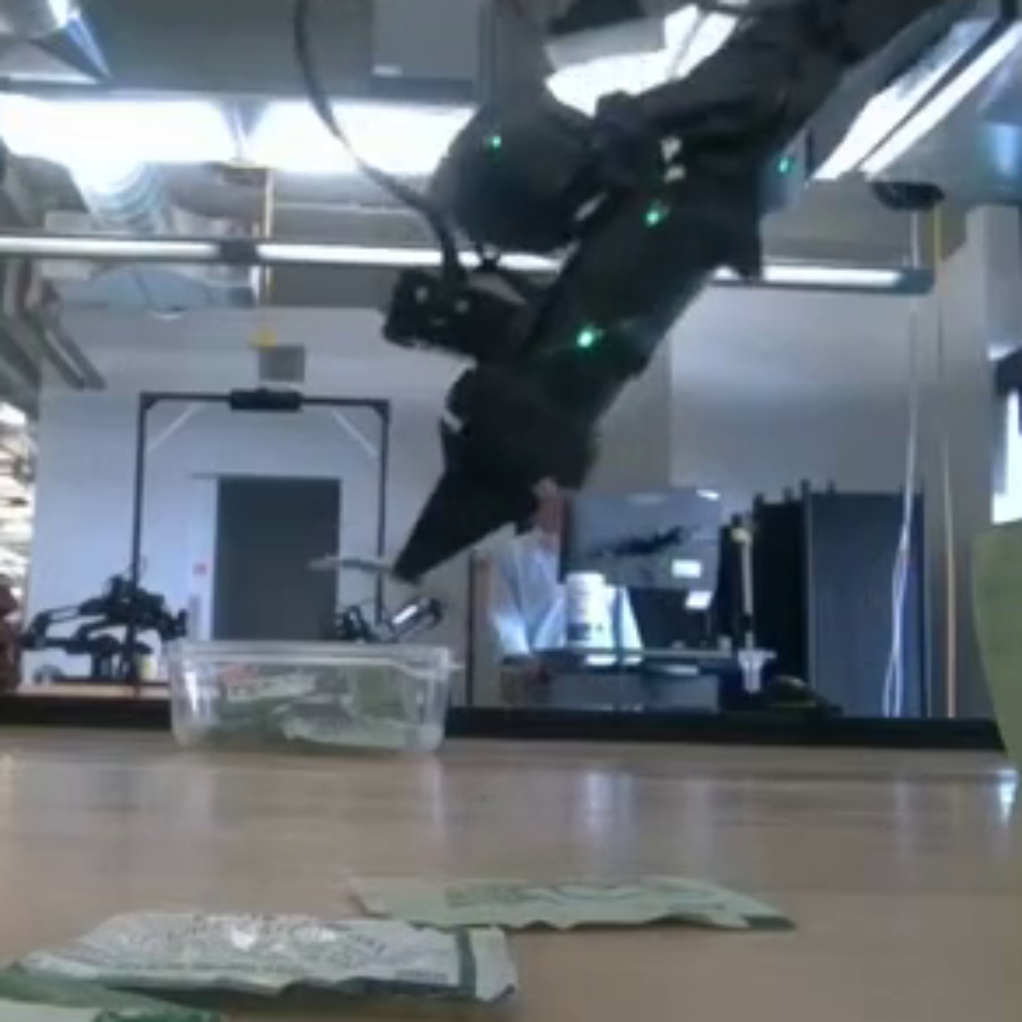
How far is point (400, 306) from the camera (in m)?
0.51
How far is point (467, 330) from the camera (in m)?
0.51
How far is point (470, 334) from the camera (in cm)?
50.4
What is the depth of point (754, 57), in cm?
47.4
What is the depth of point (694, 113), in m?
0.48
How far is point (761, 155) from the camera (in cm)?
47.5
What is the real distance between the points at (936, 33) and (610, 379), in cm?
20.1
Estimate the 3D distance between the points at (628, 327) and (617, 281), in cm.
2.0
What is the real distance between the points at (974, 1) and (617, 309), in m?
0.20
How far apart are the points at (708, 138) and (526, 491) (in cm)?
16.8
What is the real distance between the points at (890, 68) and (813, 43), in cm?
4.9
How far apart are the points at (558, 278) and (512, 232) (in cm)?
3.8
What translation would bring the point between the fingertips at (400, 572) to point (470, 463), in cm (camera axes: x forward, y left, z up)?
-2.3, -3.1, 5.0
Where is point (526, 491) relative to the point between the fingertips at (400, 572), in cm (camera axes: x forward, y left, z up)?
-4.5, -5.4, 3.6
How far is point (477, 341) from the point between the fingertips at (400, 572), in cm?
11.4
